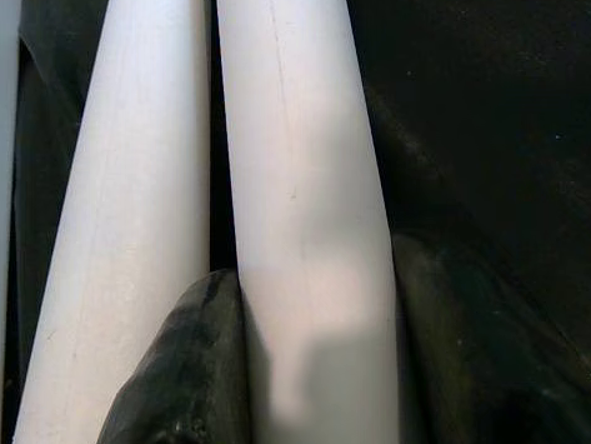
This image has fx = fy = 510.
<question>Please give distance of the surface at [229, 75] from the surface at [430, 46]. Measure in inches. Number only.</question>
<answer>1.9</answer>
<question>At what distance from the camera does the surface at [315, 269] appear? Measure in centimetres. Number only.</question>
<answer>8.7</answer>
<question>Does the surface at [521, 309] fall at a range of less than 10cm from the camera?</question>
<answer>yep</answer>
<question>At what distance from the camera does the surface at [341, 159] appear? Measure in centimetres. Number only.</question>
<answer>9.6</answer>
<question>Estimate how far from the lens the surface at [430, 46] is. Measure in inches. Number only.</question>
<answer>4.7</answer>
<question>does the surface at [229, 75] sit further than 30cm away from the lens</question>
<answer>nope</answer>
